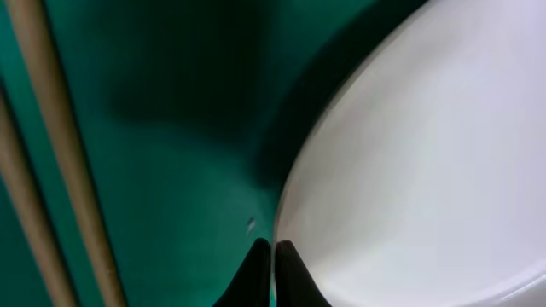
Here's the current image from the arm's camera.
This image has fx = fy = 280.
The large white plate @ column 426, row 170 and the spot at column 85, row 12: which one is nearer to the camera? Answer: spot at column 85, row 12
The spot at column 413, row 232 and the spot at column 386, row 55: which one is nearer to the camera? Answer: spot at column 386, row 55
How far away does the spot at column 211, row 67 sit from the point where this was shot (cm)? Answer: 9
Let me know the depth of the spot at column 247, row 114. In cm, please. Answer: 10
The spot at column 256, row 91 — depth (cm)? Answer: 9
